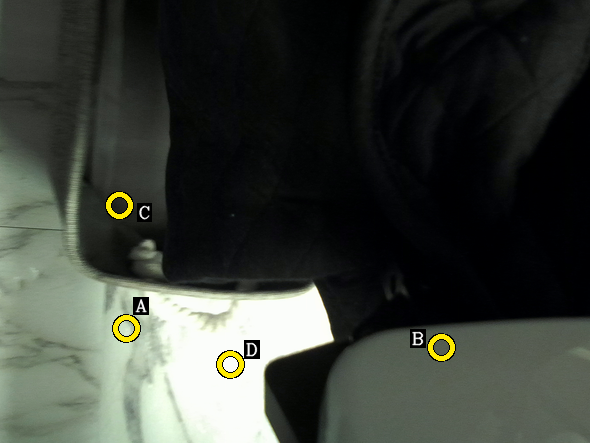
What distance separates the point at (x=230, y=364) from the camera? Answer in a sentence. It's 18.2 in away.
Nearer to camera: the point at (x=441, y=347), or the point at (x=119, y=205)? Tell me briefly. Closer: the point at (x=441, y=347)
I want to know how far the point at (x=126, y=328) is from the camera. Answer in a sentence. Its depth is about 16.7 in.
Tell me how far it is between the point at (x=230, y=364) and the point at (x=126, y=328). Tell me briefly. Approximately 4.5 in.
